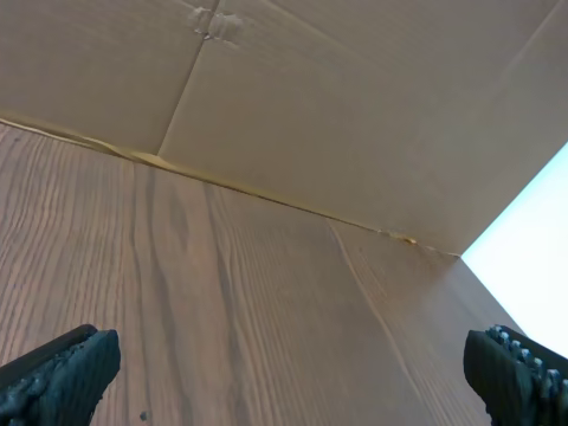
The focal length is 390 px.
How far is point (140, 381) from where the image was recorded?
257 mm

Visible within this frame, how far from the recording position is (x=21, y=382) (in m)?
0.066

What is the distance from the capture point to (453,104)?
1.746 ft

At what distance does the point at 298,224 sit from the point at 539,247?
43.1 cm

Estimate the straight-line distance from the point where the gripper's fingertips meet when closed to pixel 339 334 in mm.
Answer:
316

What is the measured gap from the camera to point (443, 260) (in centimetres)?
70.4

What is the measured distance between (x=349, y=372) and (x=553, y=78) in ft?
1.697

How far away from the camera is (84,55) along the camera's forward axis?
0.384 meters

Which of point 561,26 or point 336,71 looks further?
point 561,26

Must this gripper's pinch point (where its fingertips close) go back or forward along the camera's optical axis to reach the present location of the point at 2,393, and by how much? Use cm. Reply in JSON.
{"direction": "back", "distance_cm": 3.2}

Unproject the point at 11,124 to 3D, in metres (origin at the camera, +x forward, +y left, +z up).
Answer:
(0.403, 0.282, 0.091)

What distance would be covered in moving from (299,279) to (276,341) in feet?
0.337

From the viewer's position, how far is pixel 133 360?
26.7 cm

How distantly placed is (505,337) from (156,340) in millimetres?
259

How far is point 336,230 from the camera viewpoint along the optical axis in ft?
1.912

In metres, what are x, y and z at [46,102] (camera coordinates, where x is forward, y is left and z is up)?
(0.401, 0.245, 0.114)

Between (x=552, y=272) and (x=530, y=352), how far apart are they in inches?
26.53

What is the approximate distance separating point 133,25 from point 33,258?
0.780 feet

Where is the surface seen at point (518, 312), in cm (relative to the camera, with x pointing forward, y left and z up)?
(64.5, -40.5, -17.2)

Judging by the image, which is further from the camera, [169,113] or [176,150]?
[176,150]

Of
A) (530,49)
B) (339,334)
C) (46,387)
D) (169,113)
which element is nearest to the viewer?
(46,387)

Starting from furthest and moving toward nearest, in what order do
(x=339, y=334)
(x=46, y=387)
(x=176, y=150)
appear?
(x=176, y=150) > (x=339, y=334) > (x=46, y=387)

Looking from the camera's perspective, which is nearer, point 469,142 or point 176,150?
point 176,150

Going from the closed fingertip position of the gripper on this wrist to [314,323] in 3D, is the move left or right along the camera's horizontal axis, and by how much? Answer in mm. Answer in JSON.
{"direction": "right", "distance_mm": 29}

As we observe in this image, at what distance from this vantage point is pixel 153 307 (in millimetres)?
310

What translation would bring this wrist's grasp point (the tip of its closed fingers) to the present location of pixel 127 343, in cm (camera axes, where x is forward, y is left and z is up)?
(17.9, 11.3, -5.9)

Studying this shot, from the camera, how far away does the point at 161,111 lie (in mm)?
438
